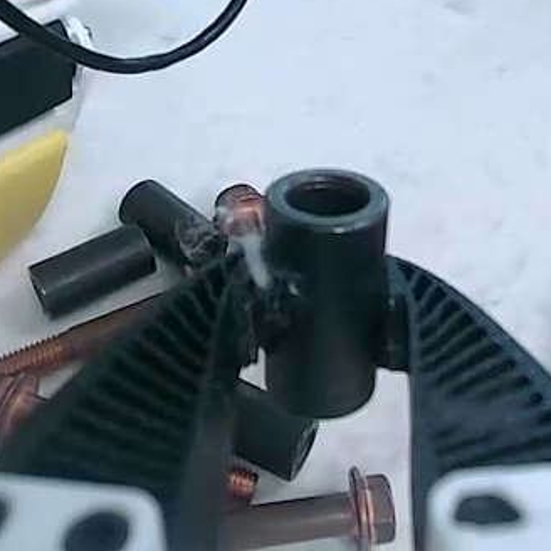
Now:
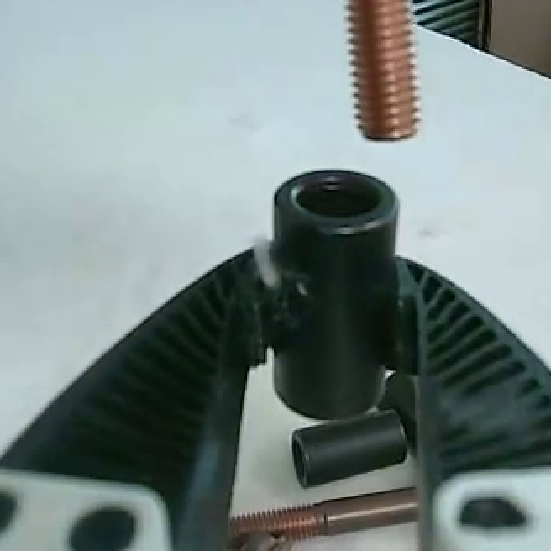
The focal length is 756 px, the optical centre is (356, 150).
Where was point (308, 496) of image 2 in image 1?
[54, 327]
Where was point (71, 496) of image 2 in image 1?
on the gripper
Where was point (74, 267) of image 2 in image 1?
out of view
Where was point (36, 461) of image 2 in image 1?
on the gripper
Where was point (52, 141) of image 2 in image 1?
out of view
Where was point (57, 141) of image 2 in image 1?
out of view
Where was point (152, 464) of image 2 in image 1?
on the gripper
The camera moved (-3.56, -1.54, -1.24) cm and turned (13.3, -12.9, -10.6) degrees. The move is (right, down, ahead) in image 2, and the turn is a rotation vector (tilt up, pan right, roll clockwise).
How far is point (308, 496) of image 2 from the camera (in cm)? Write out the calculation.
Same point in image 1: (54, 327)
Lens distortion: small
Without the rotation = (54, 327) rotated by (-13.3, 12.9, 10.6) degrees = (180, 461)
Parallax in x = 180 − 308 = -128 px
Pixels from centre = 180 − 356 = -176 px
Depth = (focal length × move right − pixels from centre × move ahead) ÷ parallax = (756 × (-3.56) − (-176) × (-1.24)) ÷ (-128) = (-2691.36 − 218.24) ÷ (-128) = -2909.6 ÷ (-128) = 22.7 cm
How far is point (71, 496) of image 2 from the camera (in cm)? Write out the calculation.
Same point in image 1: it moves with the camera, so can't triangulate
Depth by eye ≈ 7.5 cm
